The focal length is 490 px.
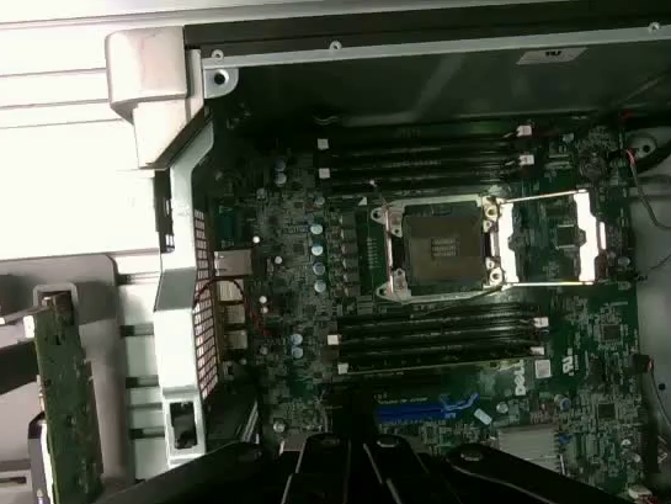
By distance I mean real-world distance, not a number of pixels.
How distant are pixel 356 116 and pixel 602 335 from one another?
243 millimetres

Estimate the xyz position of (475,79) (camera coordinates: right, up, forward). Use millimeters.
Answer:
(80, 98, 279)

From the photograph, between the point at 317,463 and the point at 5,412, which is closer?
the point at 317,463

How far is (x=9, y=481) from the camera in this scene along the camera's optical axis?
0.331 meters

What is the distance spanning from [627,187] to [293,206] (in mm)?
249

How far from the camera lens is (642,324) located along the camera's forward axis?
0.379 meters

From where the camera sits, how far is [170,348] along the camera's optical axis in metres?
0.200

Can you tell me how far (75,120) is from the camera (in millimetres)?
365

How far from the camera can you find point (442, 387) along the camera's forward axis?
35.6cm

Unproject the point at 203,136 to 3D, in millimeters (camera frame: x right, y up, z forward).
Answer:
(-59, 52, 217)

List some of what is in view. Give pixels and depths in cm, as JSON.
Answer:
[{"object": "motherboard", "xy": [421, 269], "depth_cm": 35.5}]

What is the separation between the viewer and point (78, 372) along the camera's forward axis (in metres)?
0.322

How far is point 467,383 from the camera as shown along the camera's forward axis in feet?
1.173

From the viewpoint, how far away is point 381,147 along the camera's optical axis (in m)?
0.353

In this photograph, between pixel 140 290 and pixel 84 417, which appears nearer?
pixel 84 417

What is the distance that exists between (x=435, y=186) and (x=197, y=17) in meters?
0.221

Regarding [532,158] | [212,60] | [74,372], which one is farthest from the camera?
[532,158]

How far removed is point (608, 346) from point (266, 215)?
0.893 feet
